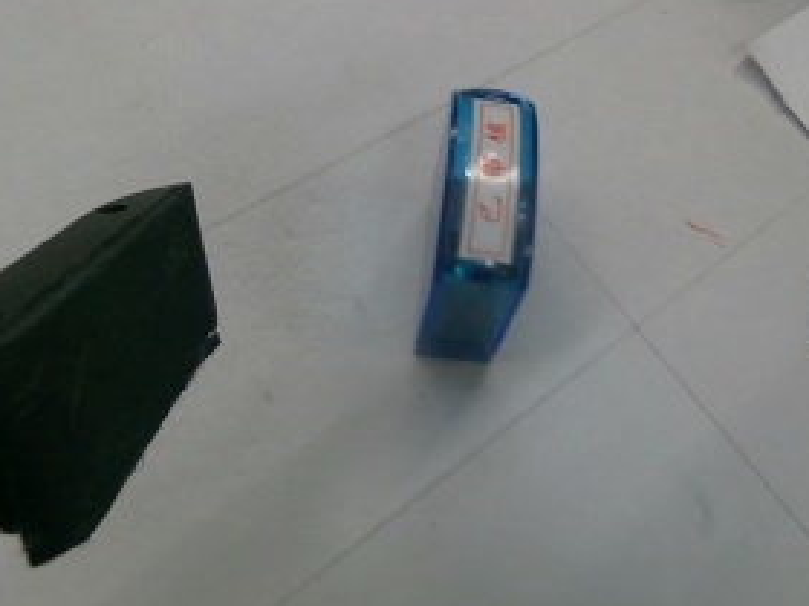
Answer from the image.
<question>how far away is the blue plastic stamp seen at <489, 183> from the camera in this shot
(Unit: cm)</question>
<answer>about 12.6 cm</answer>
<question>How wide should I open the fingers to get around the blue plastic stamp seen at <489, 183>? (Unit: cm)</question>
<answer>about 1.8 cm</answer>
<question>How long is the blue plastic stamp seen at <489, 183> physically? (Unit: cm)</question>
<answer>about 6.6 cm</answer>
